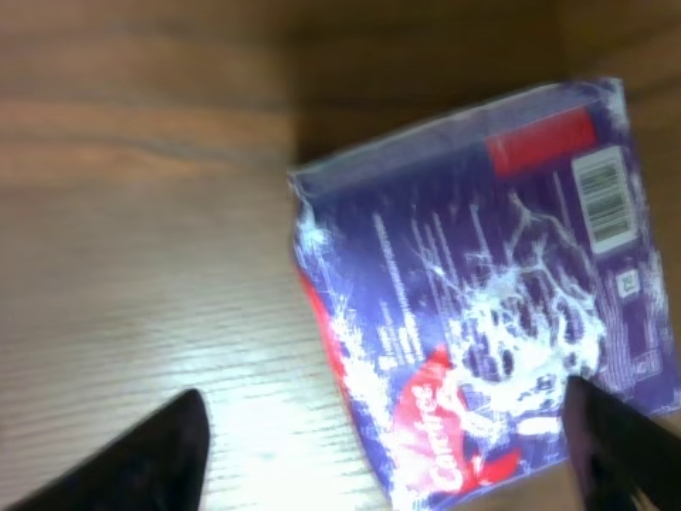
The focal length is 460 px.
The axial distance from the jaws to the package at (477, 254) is 6.2 cm.
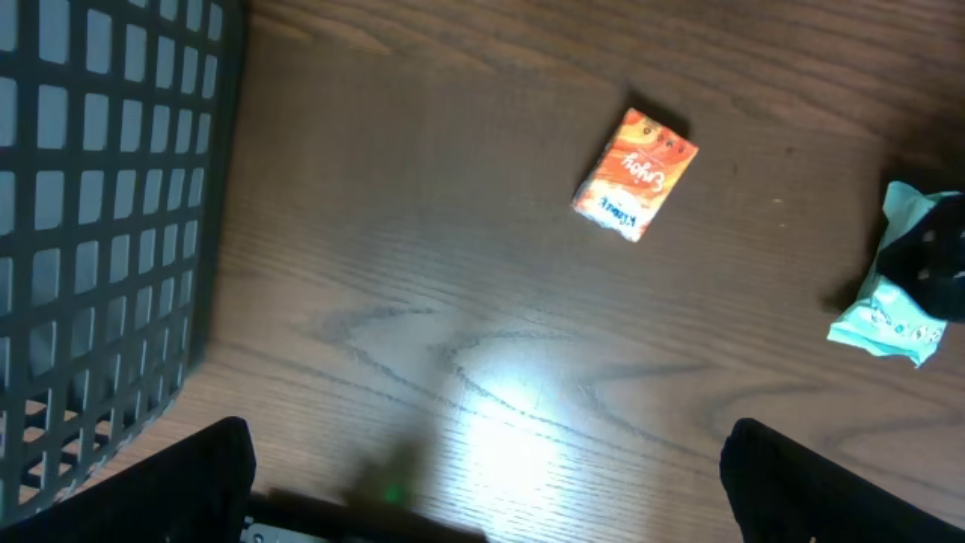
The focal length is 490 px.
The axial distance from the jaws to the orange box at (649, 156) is 24.5 cm.
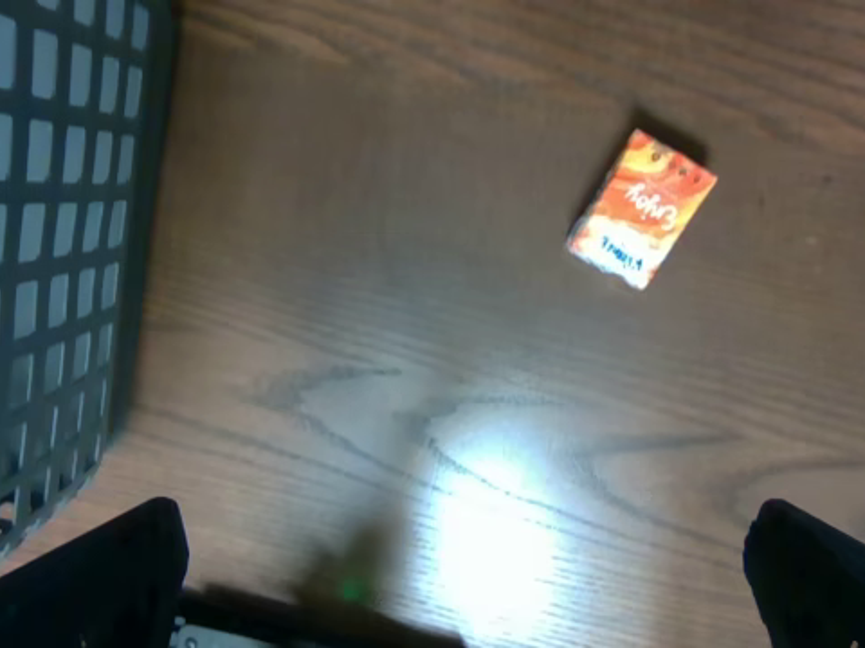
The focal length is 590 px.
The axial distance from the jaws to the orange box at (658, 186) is 24.5 cm.
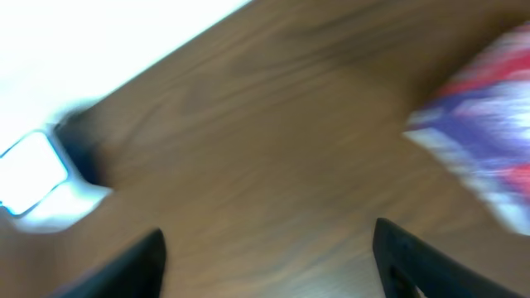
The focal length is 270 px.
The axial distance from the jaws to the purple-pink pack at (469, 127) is 12.9 cm.
